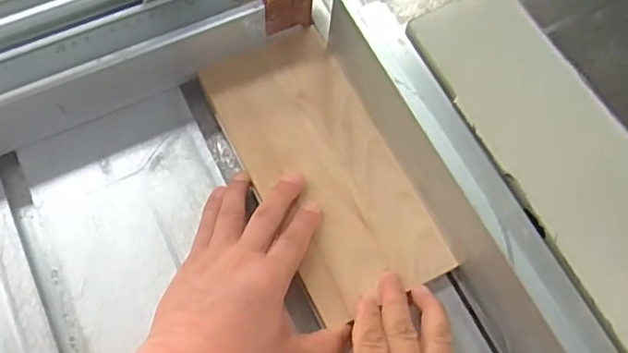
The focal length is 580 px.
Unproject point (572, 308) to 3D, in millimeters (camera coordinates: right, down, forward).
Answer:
(177, 90, 396)

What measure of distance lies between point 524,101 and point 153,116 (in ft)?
1.000

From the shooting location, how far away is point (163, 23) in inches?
17.45

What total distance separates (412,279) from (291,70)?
0.203 m

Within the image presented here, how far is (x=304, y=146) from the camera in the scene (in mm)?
473

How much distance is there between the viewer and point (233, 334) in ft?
1.229

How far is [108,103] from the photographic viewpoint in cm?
47.6

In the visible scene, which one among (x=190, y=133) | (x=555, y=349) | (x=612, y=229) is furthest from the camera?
(x=190, y=133)

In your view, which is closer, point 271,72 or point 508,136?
point 508,136

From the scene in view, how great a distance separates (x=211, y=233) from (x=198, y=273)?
34 mm

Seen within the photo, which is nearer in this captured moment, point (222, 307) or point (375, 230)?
point (222, 307)

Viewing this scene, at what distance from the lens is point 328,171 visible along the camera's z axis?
464 millimetres

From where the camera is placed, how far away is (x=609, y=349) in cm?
38.9

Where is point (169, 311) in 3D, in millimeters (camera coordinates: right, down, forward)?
(-101, 94, 403)

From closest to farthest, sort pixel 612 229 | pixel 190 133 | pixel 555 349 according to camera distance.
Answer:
pixel 555 349, pixel 612 229, pixel 190 133

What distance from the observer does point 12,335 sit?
41.6 cm

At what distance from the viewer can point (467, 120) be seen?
0.447 m

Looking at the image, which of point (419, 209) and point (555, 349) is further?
point (419, 209)

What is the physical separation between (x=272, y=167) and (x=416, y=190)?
11.5cm

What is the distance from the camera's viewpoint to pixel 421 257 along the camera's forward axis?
1.445ft

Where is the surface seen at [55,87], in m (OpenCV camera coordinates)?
(-0.195, -0.067, 0.438)

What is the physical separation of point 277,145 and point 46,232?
19.2cm
